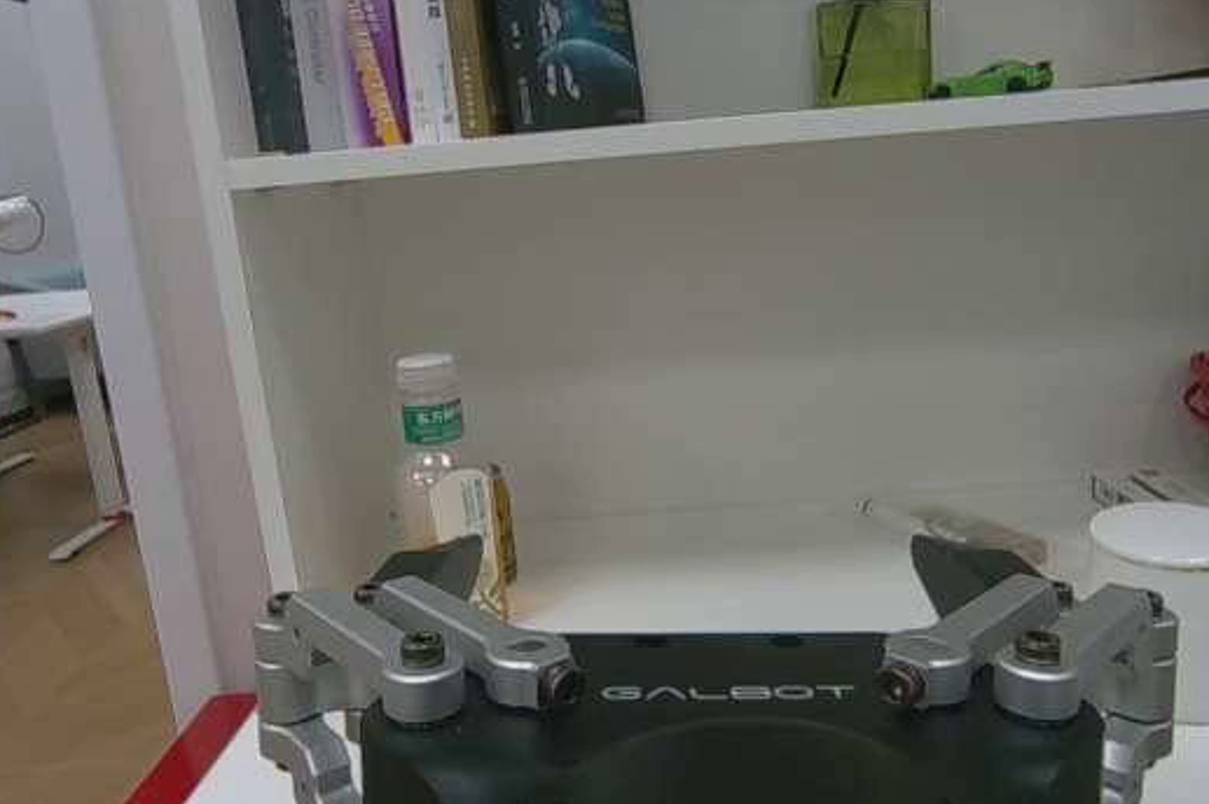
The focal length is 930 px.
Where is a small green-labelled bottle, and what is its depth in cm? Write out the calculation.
Location: (873, 36)
Opposite edges: (817, 33), (929, 33)
Size in pixels = 929 − 817 = 112 px
Physical size ≈ 8.9 cm
Distance from the camera = focal length × physical size / size in pixels = 930 × 8.9 / 112 = 73.9 cm
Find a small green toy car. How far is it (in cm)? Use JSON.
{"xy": [1009, 82], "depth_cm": 61.0}
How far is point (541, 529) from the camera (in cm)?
84.1
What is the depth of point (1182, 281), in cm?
81.0
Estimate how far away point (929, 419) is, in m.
0.839
